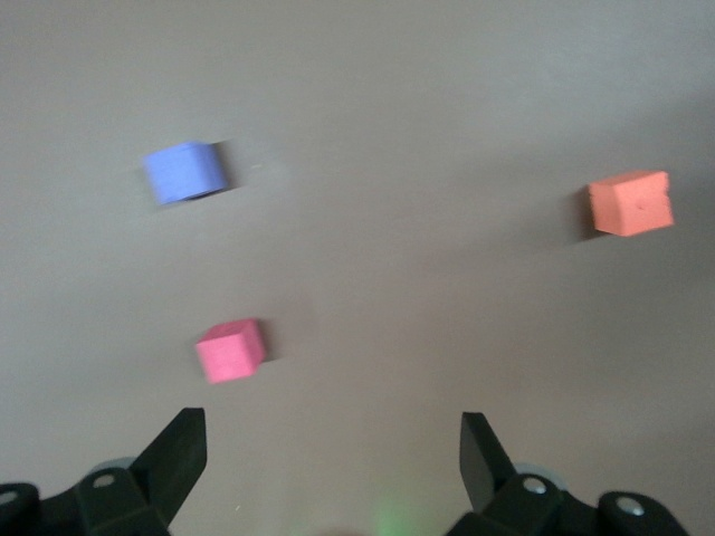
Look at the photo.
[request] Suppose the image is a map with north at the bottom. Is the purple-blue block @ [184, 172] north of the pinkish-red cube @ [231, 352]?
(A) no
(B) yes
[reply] A
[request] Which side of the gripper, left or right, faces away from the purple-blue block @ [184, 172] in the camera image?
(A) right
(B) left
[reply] A
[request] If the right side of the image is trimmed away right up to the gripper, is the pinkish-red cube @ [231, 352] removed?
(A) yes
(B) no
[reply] B
